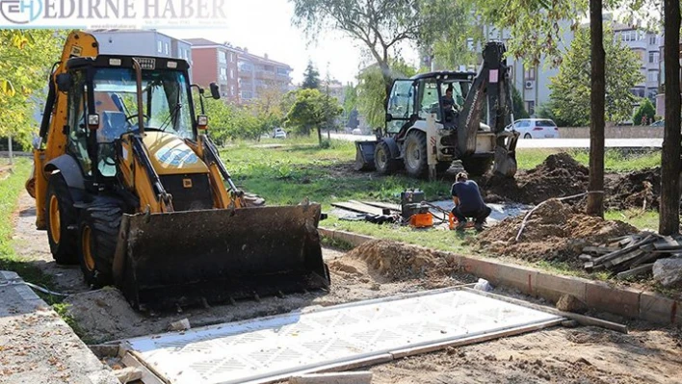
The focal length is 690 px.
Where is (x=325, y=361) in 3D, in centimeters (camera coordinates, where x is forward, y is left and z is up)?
(555, 13, -135)

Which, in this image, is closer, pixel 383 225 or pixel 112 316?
pixel 112 316

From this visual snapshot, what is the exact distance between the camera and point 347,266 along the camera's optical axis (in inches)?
364

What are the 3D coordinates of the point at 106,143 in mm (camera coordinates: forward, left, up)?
(8898, 3007, 617)

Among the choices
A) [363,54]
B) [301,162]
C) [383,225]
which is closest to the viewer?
[383,225]

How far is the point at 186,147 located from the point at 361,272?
109 inches

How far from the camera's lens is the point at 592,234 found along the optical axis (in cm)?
845

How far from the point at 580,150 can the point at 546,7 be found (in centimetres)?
1681

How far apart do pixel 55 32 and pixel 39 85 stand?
4748 mm

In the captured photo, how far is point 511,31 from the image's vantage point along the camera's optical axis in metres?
11.3

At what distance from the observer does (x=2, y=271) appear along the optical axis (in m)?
8.30

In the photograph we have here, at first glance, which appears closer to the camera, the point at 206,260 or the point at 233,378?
the point at 233,378

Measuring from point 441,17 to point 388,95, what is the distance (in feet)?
49.4

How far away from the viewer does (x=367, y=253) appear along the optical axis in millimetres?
9602

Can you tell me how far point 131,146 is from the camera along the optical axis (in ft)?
26.8

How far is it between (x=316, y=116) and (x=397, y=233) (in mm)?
37326

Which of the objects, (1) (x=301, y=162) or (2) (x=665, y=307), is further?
(1) (x=301, y=162)

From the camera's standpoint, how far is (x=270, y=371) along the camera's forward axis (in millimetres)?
5332

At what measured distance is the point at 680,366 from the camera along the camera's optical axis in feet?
17.8

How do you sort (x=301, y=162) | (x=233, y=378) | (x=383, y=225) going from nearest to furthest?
(x=233, y=378), (x=383, y=225), (x=301, y=162)

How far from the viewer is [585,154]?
2459 cm

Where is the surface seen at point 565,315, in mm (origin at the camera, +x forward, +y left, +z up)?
(6789, -2200, -1206)

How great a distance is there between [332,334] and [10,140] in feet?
92.7
